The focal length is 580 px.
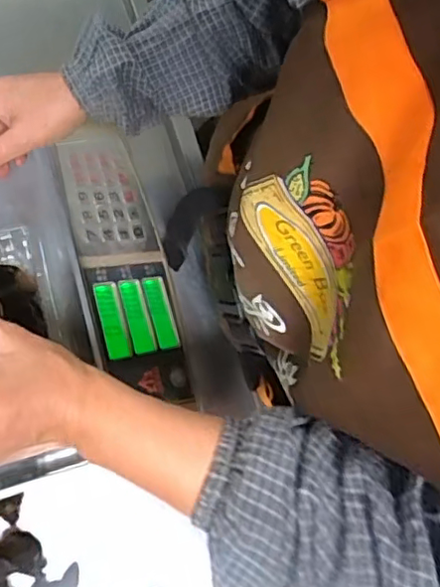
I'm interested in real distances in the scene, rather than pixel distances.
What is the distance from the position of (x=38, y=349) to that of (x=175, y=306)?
243 millimetres

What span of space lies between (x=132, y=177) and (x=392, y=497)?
40.6 centimetres

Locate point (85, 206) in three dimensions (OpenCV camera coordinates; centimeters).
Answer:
(-14.0, -9.2, 58.1)

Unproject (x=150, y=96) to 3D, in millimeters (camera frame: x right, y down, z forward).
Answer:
(-57, -161, 444)

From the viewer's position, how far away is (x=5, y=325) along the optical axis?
40.8cm

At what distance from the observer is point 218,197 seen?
1.679ft

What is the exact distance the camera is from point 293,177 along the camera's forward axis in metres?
0.34

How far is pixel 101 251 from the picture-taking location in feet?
1.90

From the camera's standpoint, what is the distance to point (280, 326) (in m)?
0.43

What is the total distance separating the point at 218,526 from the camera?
383mm

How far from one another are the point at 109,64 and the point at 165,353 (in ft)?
0.96

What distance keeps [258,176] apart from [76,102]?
0.17m

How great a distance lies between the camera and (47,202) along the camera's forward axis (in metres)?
0.54

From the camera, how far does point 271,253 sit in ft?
1.28

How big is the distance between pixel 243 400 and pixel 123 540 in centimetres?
18.7

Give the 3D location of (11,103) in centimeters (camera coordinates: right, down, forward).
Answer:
(-16.7, -15.0, 42.1)

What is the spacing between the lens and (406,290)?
27.9 cm
